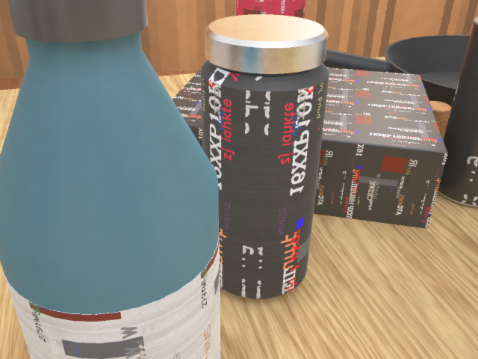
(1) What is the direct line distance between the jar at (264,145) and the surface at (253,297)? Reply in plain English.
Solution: Roughly 3.7 inches in a straight line.
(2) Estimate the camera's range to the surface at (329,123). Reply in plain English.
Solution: 13.2 inches, roughly.
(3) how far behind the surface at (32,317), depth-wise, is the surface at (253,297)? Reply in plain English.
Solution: Roughly 5.6 inches.
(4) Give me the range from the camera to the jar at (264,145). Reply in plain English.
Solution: 8.4 inches from the camera.
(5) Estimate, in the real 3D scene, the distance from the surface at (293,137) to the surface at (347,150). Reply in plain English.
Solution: Estimated: 4.3 inches.
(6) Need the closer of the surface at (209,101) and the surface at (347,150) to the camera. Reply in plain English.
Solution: I'd say the surface at (209,101).
